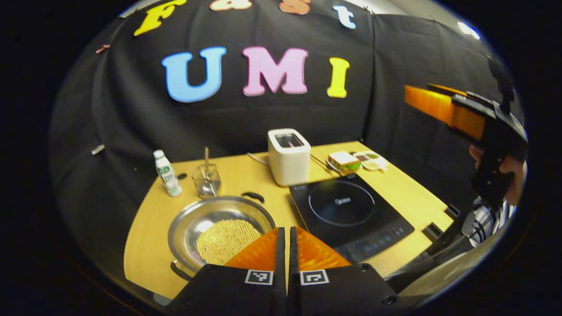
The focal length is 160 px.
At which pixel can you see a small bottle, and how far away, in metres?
(167, 173), 0.477 metres

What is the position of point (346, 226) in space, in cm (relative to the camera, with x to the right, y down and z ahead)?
(15.5, 18.9, 33.2)

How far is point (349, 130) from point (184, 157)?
1.094 m

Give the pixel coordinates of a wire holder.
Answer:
(206, 181)

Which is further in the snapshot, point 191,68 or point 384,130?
point 384,130

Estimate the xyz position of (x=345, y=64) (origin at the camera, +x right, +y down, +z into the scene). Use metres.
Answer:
(0.411, -0.684, 0.806)

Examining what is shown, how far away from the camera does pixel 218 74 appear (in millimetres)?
655

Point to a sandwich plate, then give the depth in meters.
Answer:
(345, 162), 0.630 meters

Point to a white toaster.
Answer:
[288,155]

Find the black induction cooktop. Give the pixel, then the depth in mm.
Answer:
(350, 211), 376 mm

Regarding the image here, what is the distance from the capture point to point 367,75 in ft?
2.885

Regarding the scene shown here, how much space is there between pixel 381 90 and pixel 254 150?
1026mm

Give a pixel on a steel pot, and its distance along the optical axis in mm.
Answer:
(219, 221), 428 mm

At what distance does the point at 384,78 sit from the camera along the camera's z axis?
86.0cm

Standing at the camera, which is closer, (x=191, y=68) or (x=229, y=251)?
(x=229, y=251)

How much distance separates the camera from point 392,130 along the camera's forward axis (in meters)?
0.951

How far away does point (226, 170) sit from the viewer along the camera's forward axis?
2.376 ft

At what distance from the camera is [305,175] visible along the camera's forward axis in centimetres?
57.6

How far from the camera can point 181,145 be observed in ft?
2.500

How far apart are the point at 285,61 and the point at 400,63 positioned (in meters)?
0.832

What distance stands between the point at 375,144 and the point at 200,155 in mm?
1216

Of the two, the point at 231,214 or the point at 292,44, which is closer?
the point at 231,214

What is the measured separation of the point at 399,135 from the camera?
3.013 ft
